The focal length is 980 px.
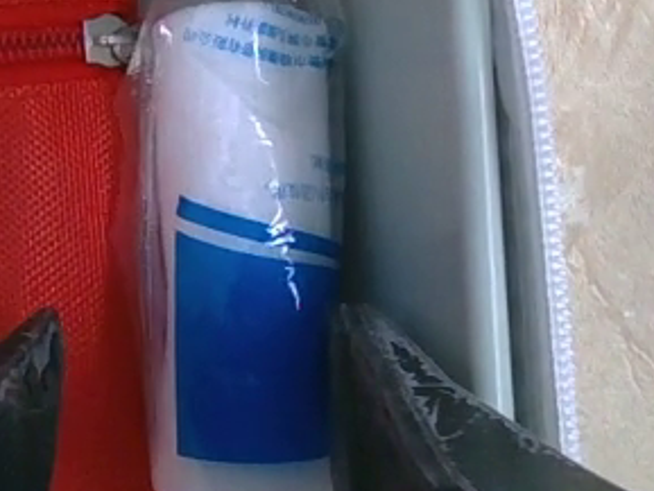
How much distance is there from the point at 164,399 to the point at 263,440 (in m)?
0.018

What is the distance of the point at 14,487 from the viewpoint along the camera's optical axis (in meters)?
0.111

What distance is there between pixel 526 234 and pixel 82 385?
8.3 centimetres

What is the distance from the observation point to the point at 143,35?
6.40 inches

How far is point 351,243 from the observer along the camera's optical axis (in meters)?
0.165

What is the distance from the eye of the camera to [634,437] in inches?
8.60

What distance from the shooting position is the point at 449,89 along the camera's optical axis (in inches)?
5.00

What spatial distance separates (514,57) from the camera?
120 mm

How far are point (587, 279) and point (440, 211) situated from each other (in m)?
0.093

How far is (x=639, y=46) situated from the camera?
21.6 centimetres

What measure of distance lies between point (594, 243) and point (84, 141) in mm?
113

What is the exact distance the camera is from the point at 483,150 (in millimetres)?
124

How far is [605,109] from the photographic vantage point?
0.703ft

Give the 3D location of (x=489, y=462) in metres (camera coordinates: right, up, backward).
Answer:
(0.015, -0.020, -0.093)

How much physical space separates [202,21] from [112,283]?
4.7cm

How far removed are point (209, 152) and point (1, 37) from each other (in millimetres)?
42

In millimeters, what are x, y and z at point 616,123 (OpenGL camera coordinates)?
(63, 27, -215)

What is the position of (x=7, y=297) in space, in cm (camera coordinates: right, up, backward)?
(-5.4, -0.9, -16.2)

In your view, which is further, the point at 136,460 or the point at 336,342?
the point at 136,460
